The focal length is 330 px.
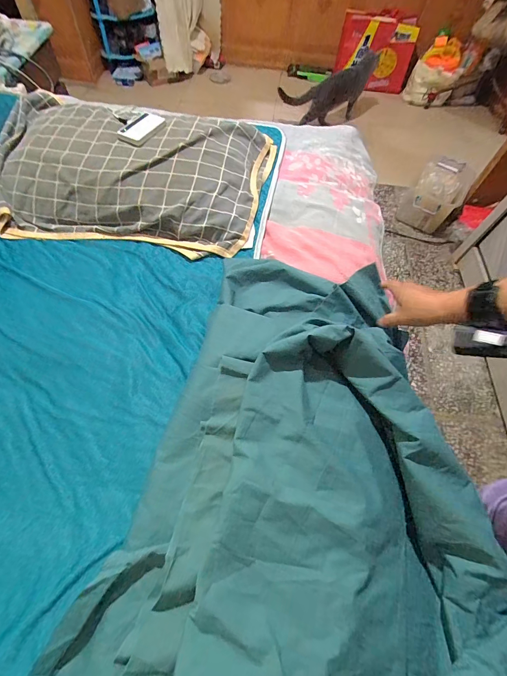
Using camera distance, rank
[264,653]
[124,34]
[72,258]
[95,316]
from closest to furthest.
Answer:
[264,653] < [95,316] < [72,258] < [124,34]

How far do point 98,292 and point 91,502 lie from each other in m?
0.356

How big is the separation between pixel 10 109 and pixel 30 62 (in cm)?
42.7

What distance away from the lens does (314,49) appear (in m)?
2.017

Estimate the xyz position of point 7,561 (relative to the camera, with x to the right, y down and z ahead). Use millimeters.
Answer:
(-317, 285, 429)

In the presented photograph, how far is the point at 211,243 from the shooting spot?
65.4 cm

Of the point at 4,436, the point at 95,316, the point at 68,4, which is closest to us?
the point at 4,436

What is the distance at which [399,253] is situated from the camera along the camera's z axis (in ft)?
4.712

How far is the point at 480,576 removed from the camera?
441mm

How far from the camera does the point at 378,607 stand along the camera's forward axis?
16.32 inches

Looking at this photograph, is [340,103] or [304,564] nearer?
[304,564]

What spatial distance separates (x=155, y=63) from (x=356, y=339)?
7.884ft

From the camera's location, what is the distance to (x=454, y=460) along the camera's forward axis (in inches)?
18.23

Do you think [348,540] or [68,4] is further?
[68,4]

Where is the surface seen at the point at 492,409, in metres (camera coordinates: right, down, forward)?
(0.805, 0.234, 1.150)

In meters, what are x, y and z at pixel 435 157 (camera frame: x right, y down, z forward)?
(1.243, -1.247, 2.193)

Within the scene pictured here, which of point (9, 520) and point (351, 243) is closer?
point (9, 520)

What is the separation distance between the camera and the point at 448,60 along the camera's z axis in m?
1.914

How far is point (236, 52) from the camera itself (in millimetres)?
2059

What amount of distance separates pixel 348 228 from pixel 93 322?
1.850 feet

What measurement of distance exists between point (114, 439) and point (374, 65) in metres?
2.560

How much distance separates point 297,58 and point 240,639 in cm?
279.6

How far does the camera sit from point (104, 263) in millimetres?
645
